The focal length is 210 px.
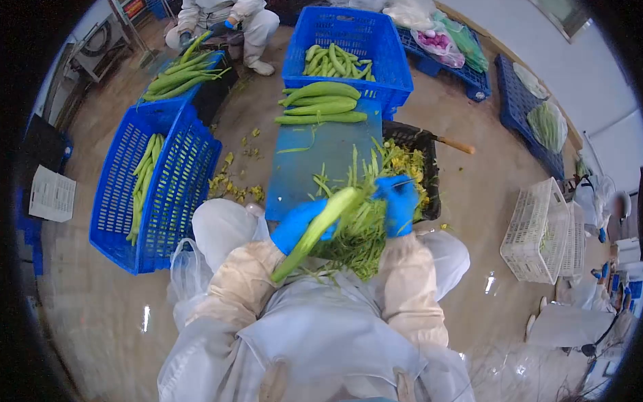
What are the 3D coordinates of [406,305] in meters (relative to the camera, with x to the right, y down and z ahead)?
(0.167, 0.207, 0.353)

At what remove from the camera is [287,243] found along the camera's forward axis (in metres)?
0.392

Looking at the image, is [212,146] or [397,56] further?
[212,146]

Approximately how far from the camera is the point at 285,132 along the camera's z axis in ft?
2.084

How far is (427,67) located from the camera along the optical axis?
3.460 ft

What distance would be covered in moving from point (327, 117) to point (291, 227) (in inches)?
15.63

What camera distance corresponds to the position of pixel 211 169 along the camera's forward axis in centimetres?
94.1

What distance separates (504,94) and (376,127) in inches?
57.79

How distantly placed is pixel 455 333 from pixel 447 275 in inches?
33.24

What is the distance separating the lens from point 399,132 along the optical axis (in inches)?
30.20

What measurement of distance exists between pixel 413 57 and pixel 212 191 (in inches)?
57.53

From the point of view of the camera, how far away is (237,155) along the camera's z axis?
0.977 metres

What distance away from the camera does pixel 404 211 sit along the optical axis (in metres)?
0.385

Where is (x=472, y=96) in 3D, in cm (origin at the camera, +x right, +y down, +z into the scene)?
(102.3, -74.9, 103.9)

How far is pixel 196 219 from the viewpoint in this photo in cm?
42.5

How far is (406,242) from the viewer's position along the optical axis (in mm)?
372

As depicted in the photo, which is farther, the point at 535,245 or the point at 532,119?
the point at 532,119

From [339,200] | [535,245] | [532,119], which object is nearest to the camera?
[339,200]

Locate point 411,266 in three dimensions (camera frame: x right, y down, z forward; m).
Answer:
(0.172, 0.126, 0.362)

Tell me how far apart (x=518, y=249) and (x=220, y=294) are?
54.55 inches

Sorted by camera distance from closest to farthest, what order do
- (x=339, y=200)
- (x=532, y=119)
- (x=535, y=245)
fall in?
(x=339, y=200)
(x=535, y=245)
(x=532, y=119)

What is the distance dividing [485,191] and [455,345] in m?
0.945

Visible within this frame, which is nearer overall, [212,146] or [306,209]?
[306,209]
